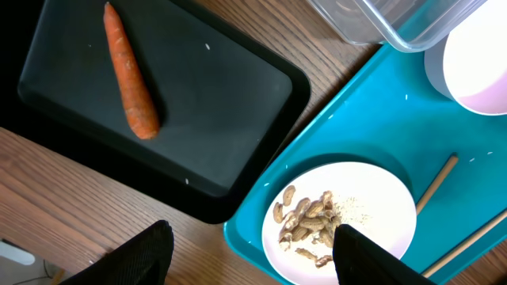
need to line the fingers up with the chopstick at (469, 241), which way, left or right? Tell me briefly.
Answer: Right.
